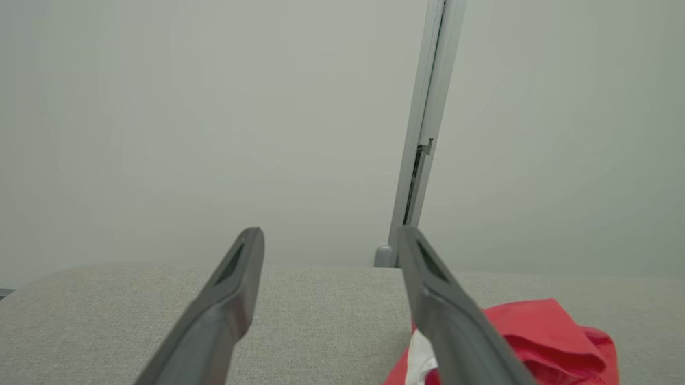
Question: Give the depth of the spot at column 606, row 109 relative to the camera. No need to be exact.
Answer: 74 cm.

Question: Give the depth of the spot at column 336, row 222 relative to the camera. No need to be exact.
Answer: 76 cm.

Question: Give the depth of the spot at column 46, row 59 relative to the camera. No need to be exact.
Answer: 60 cm.

